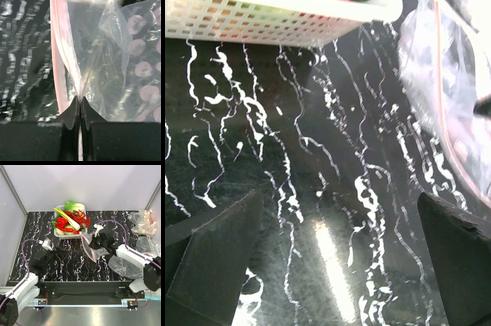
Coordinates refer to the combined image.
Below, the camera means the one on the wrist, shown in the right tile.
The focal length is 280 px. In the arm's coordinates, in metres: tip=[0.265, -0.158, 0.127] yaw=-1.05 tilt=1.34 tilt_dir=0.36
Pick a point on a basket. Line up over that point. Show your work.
Basket: at (258, 17)
Spot straight below the gripper: (263, 232)
Error right in the picture ~ -0.051 m
Error up in the picture ~ 0.161 m
Picture right, in the arm's axes = (cos(yaw), sin(yaw)) = (cos(-1.05), sin(-1.05)) = (0.498, -0.867)
Picture up, in the arm's axes = (-sin(yaw), cos(yaw)) = (0.867, 0.498)
Move = error right * picture right + error up * picture up = -0.051 * (0.498, -0.867) + 0.161 * (0.867, 0.498) = (0.114, 0.124) m
Goal = tip + move = (0.265, -0.158) + (0.114, 0.124) = (0.379, -0.034) m
Distance to move = sqrt(0.114**2 + 0.124**2) = 0.168 m
Already lined up (within 0.02 m)? 0.168 >= 0.02, so no
